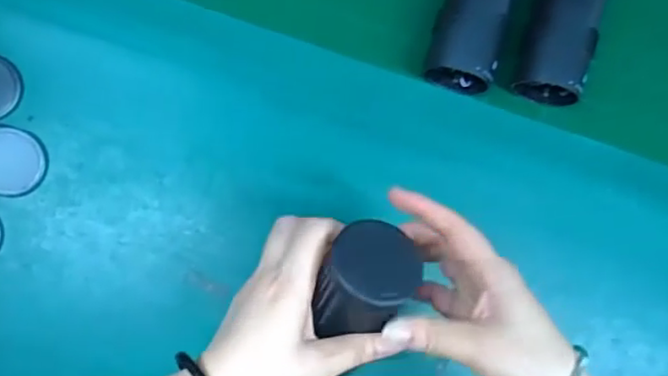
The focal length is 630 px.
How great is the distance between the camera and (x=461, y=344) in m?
0.344

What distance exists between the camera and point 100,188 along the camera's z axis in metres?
0.486

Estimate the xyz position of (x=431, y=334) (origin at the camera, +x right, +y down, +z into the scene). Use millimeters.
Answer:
(53, 81, 348)

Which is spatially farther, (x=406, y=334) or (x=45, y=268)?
(x=45, y=268)

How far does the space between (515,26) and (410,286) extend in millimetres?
293

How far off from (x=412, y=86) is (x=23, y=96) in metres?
0.310

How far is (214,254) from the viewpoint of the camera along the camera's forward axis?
0.494 meters

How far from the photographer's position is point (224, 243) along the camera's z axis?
497 mm

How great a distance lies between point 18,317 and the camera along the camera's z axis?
46.9cm

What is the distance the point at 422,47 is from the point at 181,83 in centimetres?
20.0

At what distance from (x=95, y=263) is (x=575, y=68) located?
1.349 ft

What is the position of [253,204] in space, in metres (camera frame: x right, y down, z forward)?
(-0.066, 0.014, 0.509)

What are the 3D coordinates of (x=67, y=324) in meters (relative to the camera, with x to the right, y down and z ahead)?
(-0.206, 0.105, 0.474)

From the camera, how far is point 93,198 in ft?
1.588

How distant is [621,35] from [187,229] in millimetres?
472

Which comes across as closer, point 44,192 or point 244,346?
point 244,346

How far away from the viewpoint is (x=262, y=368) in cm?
34.1

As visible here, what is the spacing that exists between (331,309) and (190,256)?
0.533 ft

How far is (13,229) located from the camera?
0.470 m

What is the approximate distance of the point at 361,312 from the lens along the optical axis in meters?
0.370
